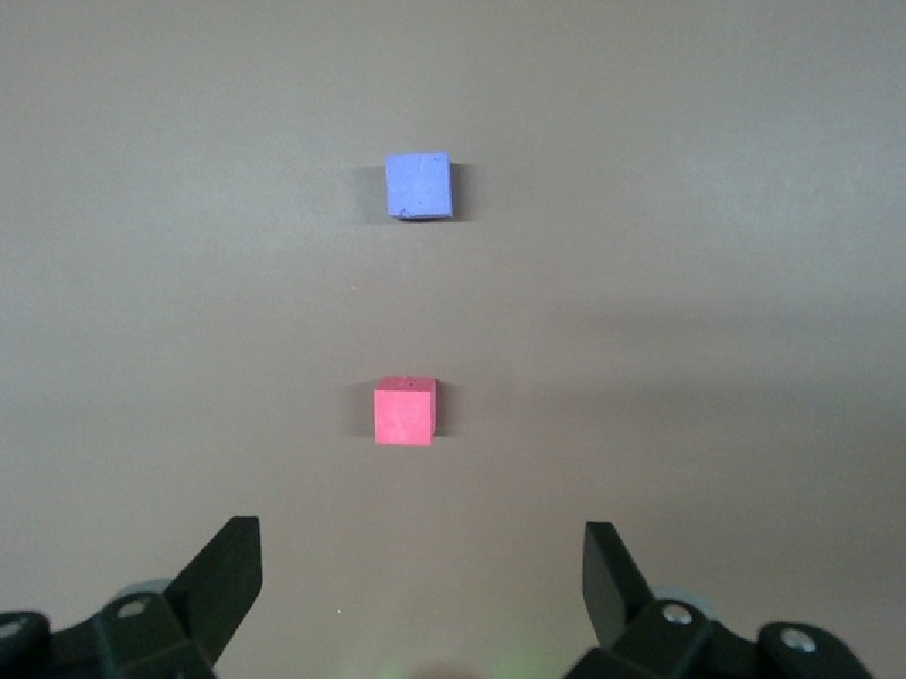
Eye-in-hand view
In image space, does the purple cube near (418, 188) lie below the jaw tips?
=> No.
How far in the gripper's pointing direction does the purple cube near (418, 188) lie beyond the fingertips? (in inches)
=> 15.5 in.
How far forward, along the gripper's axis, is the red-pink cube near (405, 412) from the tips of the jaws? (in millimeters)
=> 409 mm.
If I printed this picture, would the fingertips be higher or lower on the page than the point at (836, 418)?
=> Lower.
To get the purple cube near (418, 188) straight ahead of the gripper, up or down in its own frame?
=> Up.
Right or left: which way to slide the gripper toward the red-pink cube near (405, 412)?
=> Left.
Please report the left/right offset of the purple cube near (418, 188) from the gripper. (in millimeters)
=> 29 mm to the left.
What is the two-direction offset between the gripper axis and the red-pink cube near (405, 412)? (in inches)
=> 1.8 in to the left and 1.7 in down.
